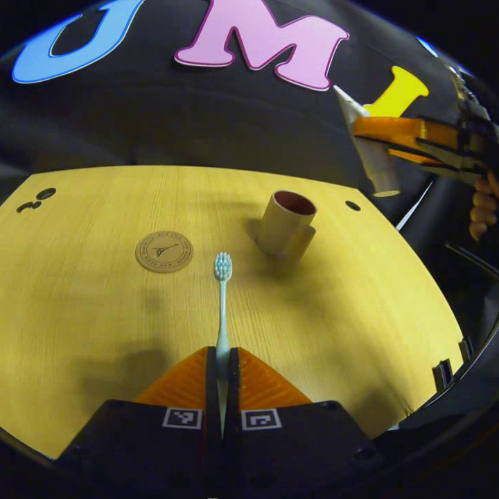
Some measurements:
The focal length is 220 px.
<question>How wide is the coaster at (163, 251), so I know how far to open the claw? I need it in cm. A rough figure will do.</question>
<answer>9</answer>
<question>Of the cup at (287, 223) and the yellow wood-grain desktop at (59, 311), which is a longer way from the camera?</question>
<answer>cup</answer>
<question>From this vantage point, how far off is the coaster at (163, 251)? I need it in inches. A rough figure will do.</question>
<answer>13</answer>
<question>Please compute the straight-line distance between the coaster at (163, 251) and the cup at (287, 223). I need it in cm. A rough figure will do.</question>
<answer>19</answer>
